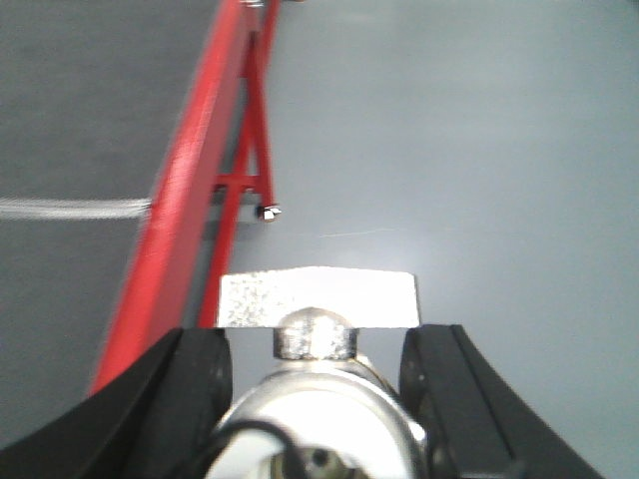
The spot at pixel (288, 366) and the spot at pixel (273, 455): which is further from the camera? Answer in a sentence. That would be the spot at pixel (288, 366).
whether the spot at pixel (373, 324) is farther from the viewer than the spot at pixel (425, 76)
Write 1 for yes and 0 for no. 0
In this image, which is closer: the spot at pixel (480, 272) or the spot at pixel (296, 401)? Tell me briefly. The spot at pixel (296, 401), by the look of it.
how far away is the spot at pixel (425, 76) from the spot at pixel (273, 455)
Tell me briefly. Around 195.1cm, point to point.
How far away does the spot at pixel (575, 88) sit from the point where this was shot? Tell me briefly. Estimated at 185.9cm.
